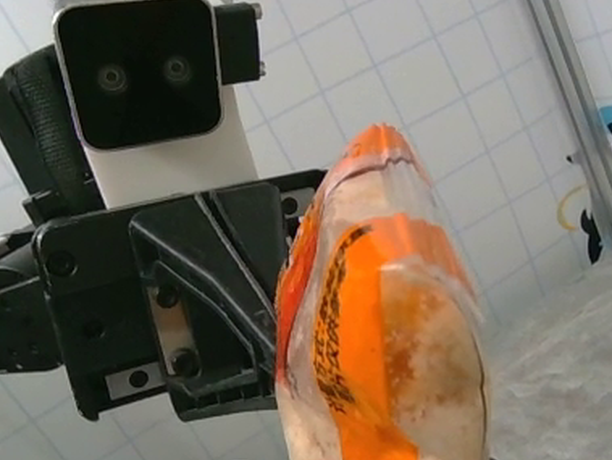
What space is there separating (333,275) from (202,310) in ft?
0.362

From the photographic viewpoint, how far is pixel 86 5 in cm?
16.8

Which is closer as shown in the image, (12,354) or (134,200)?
(134,200)

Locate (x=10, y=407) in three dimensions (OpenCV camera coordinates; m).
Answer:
(-0.337, 0.203, 0.731)

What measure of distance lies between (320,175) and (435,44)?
661mm

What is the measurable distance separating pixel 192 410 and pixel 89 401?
1.56 inches

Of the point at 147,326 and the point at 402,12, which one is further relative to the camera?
the point at 402,12

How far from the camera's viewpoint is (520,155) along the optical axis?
881mm

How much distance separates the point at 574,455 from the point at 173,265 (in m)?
0.502

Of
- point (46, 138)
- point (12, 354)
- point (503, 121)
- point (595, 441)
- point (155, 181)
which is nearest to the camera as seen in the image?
point (155, 181)

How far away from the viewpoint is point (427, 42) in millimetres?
825

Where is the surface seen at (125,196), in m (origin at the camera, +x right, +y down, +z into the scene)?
(-0.055, -0.010, 0.199)

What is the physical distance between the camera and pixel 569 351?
0.692 metres

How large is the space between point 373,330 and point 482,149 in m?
0.833

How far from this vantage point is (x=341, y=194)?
0.094 metres

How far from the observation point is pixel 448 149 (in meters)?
0.850

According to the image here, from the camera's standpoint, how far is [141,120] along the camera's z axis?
189 millimetres

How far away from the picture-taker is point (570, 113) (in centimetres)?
87.5

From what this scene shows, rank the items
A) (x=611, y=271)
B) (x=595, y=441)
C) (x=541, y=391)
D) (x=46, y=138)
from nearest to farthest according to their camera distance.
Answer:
1. (x=46, y=138)
2. (x=595, y=441)
3. (x=541, y=391)
4. (x=611, y=271)

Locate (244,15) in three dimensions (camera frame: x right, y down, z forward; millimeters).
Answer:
(-18, -63, 190)

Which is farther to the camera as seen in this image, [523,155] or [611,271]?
[523,155]

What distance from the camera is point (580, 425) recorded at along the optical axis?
1.889 ft

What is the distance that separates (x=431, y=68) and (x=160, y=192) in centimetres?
69.3
